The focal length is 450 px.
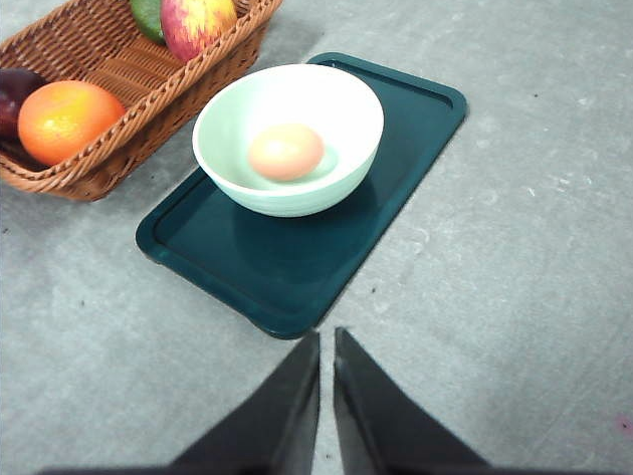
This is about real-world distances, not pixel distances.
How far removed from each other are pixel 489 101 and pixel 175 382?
0.341 meters

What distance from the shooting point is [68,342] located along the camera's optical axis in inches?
12.28

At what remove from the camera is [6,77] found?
37.0 centimetres

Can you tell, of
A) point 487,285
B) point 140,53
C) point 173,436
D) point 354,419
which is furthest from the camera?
point 140,53

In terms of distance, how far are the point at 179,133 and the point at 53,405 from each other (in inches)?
9.58

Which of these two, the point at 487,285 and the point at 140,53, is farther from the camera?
the point at 140,53

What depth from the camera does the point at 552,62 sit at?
42.2 cm

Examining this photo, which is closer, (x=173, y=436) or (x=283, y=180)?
(x=173, y=436)

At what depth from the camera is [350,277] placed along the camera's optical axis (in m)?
0.314

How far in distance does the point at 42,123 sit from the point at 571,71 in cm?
44.4

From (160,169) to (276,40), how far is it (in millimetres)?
201

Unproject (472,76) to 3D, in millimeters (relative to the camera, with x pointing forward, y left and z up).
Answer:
(423, -146, 151)

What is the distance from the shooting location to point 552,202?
0.335 metres

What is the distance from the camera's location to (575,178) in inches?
13.56

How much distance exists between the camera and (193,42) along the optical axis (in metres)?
0.408

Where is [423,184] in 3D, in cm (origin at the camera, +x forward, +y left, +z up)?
(35.7, -8.5, 4.2)

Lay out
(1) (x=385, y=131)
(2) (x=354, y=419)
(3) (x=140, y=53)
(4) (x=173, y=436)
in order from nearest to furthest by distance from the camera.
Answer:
1. (2) (x=354, y=419)
2. (4) (x=173, y=436)
3. (1) (x=385, y=131)
4. (3) (x=140, y=53)

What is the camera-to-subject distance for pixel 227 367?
290 mm

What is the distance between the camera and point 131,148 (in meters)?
0.375

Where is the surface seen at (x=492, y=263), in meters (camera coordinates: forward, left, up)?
(0.311, -0.122, -0.018)

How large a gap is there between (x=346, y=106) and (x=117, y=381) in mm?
250

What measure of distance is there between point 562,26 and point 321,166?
300 millimetres

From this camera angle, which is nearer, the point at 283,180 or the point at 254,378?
the point at 254,378
